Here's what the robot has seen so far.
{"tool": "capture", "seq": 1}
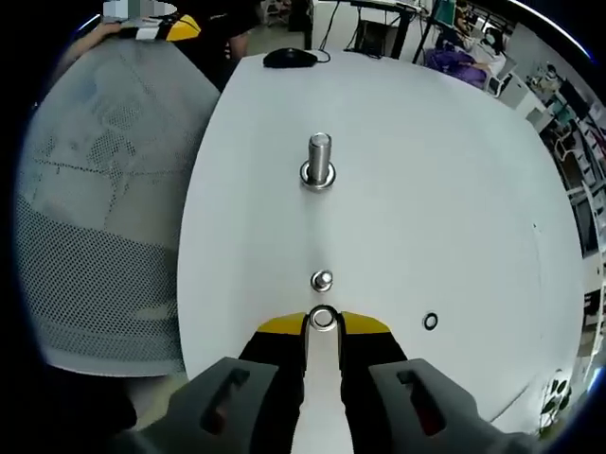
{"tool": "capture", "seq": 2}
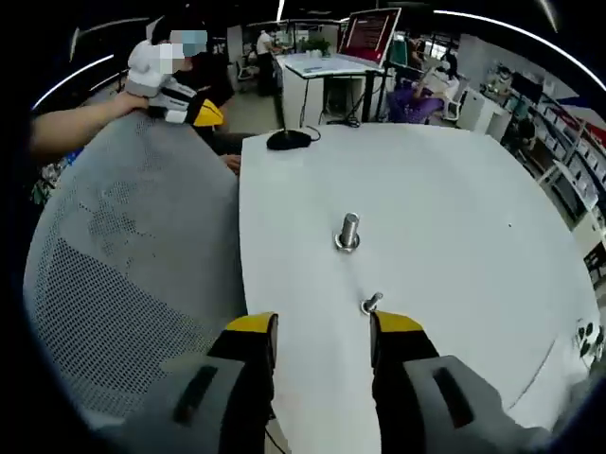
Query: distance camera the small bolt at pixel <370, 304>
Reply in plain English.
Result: The image puts the small bolt at pixel <370, 304> at a depth of 0.230 m.
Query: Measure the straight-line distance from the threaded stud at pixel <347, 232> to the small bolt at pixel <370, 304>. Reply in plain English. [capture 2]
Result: Measured in 3D, the distance from the threaded stud at pixel <347, 232> to the small bolt at pixel <370, 304> is 0.100 m.
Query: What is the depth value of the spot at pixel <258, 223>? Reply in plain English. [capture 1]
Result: The range from the camera to the spot at pixel <258, 223> is 0.201 m.
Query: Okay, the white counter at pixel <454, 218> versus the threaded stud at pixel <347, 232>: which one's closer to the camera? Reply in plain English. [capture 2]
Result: Between the white counter at pixel <454, 218> and the threaded stud at pixel <347, 232>, the one closer to the camera is the threaded stud.
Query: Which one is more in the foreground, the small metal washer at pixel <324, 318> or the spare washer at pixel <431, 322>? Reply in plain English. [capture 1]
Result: In the comparison between the small metal washer at pixel <324, 318> and the spare washer at pixel <431, 322>, the closer to the camera is the small metal washer.
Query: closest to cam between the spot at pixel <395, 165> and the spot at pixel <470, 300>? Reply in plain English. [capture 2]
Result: For the spot at pixel <395, 165> versus the spot at pixel <470, 300>, closer to the camera is the spot at pixel <470, 300>.
